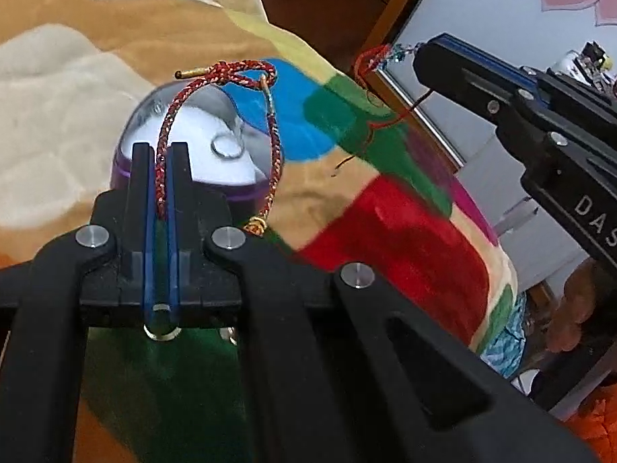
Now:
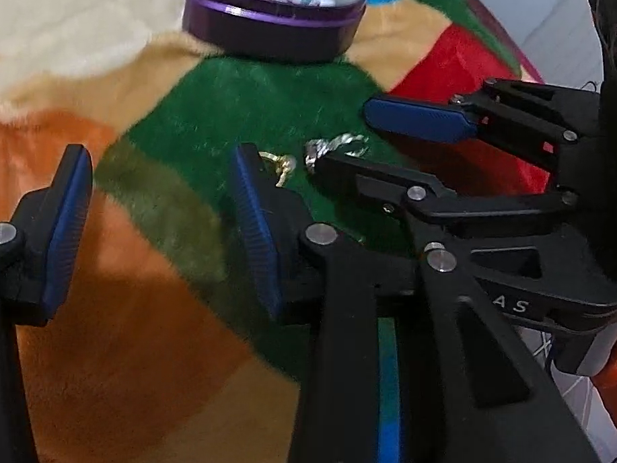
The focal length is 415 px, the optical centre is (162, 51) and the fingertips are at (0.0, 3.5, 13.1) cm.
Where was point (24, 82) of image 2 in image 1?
out of view
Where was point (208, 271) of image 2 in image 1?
[104, 398]
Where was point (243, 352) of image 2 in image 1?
[127, 460]
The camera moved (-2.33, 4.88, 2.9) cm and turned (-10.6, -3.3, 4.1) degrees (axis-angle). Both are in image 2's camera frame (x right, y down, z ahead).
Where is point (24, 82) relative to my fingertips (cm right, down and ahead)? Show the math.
In image 1: out of view, so can't triangulate
Depth by eye ≈ 18.3 cm
Right of the camera ≈ -6.3 cm
Down from the camera ≈ 1.4 cm
From the fingertips = (right, down, depth) - fingertips = (-6.3, 1.4, 18.3) - (0.0, 3.5, 13.1) = (-6.3, -2.1, 5.2) cm
Would the fingertips close on that exact spot? no
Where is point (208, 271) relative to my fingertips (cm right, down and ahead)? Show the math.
In image 1: (104, 398)
Lens distortion: too large to triangulate
Depth by eye ≈ 13.5 cm
Right of the camera ≈ 1.7 cm
Down from the camera ≈ 8.0 cm
From the fingertips = (right, down, depth) - fingertips = (1.7, 8.0, 13.5) - (0.0, 3.5, 13.1) = (1.7, 4.5, 0.4) cm
Would the fingertips close on that exact spot? no
